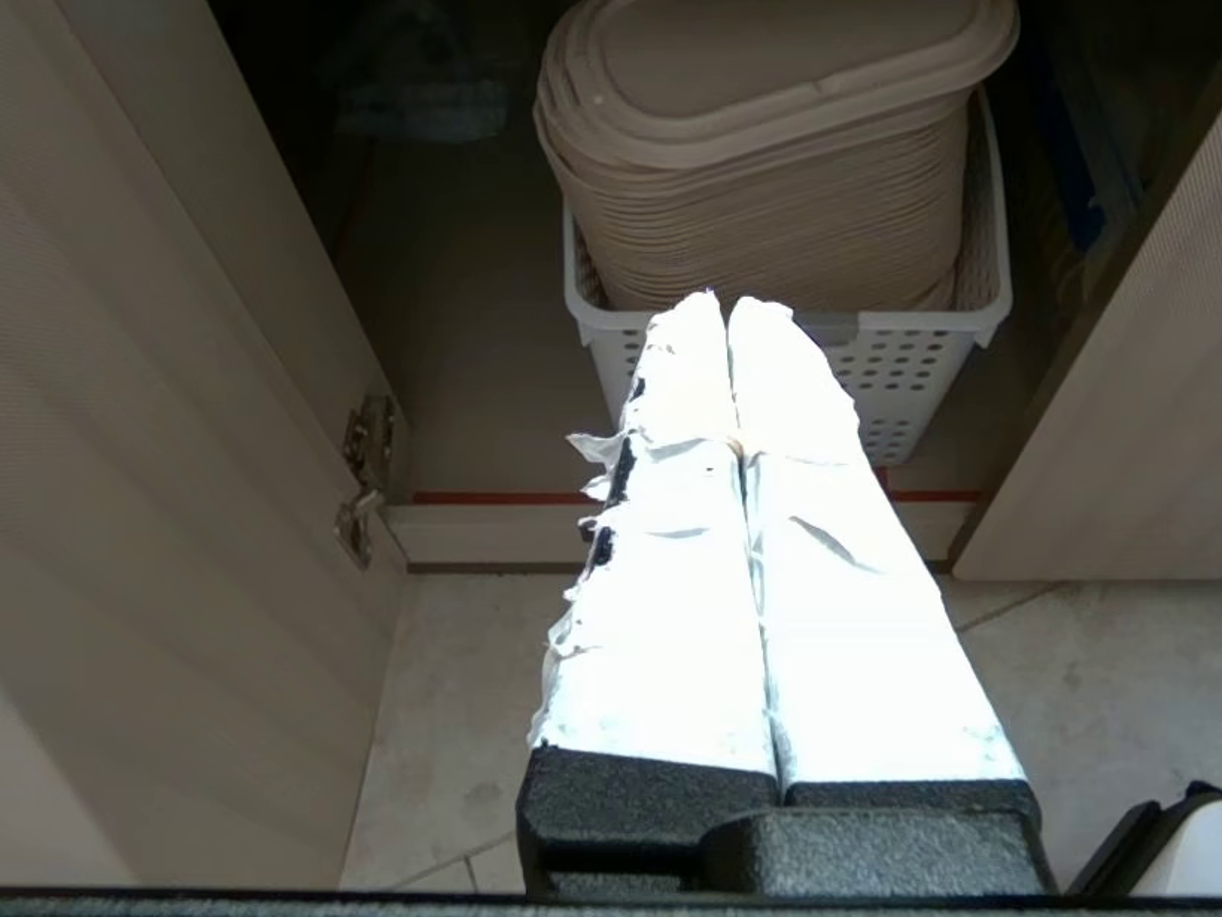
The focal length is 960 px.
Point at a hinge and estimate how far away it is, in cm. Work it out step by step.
Position in the image: (367, 434)
Edge pixels: (356, 564), (373, 396)
Span in the image = sqrt((373 - 356)**2 + (564 - 396)**2) = 169 px
Actual span ~ 11.1 cm
Distance = focal length * actual span / span in the image = 960 * 11.1 / 169 = 63.1 cm
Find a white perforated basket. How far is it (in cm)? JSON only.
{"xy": [897, 352], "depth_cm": 57.9}
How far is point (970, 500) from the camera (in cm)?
65.3
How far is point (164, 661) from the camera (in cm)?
40.8
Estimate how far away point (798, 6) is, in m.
0.488
